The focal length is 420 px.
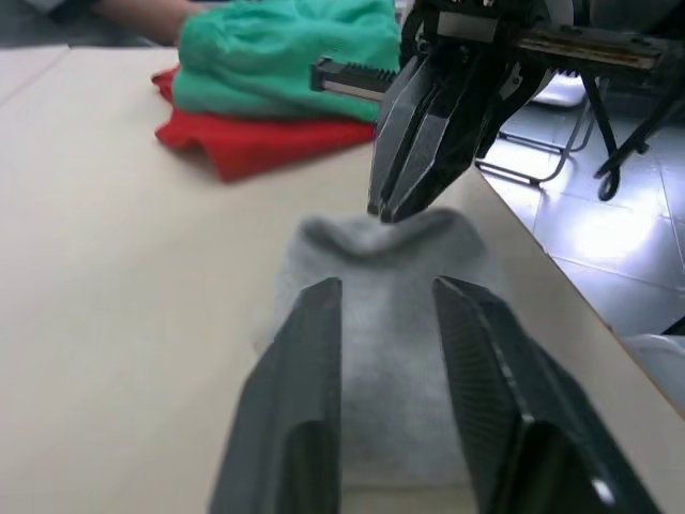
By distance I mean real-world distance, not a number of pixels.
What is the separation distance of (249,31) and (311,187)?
0.536 ft

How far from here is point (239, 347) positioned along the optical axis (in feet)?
0.560

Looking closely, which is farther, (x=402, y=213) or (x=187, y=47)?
(x=187, y=47)

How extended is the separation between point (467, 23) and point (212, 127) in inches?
8.76

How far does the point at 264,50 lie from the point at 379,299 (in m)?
0.263

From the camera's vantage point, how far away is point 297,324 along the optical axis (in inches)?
3.00

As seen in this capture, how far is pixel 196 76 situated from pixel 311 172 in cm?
13.9

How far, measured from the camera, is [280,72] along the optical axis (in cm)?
33.9

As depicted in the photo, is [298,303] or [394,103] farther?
[394,103]

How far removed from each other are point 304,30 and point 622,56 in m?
0.276

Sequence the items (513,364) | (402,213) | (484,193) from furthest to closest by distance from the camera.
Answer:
1. (484,193)
2. (402,213)
3. (513,364)

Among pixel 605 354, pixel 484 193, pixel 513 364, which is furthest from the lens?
pixel 484 193

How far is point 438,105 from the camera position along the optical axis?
128 millimetres

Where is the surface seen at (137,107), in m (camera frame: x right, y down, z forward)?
(-0.194, -0.144, 0.401)

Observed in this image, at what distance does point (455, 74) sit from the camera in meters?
0.138

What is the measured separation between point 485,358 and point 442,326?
0.028 metres

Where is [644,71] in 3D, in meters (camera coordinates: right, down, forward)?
(0.090, -0.055, 0.124)

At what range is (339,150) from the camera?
332mm

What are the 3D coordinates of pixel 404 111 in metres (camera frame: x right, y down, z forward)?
(0.019, -0.045, 0.132)

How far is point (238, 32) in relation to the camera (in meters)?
0.347

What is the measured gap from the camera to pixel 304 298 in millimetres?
87

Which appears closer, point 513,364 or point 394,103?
point 513,364

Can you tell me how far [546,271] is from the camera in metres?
0.221
